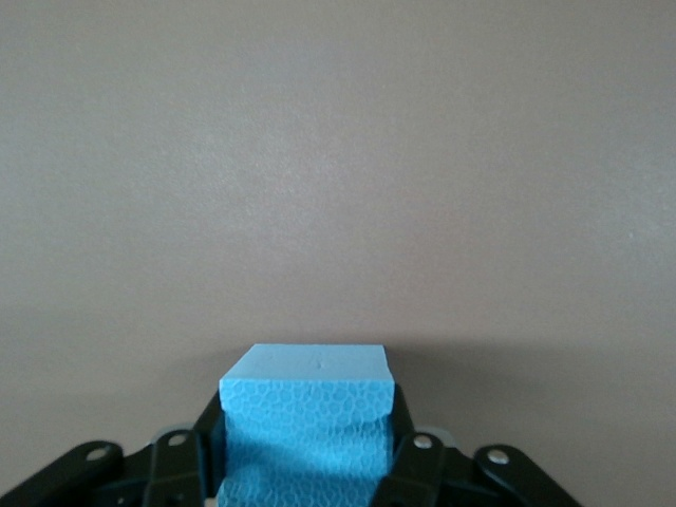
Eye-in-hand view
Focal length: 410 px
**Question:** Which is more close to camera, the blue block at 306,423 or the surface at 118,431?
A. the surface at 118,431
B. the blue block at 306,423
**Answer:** B

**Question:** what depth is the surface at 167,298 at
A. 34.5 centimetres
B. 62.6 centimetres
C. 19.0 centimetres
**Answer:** C

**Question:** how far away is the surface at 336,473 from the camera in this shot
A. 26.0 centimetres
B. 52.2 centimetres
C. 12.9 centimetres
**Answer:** C

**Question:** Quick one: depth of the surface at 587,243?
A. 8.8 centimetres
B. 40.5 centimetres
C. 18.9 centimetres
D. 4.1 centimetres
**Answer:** C

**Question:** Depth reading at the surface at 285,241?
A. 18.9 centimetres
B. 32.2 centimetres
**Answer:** A

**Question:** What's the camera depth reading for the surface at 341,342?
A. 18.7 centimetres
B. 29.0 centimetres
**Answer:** A

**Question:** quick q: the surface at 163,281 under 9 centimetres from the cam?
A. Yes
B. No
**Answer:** B

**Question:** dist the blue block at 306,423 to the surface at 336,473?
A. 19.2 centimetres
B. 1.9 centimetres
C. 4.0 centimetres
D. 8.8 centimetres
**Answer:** B

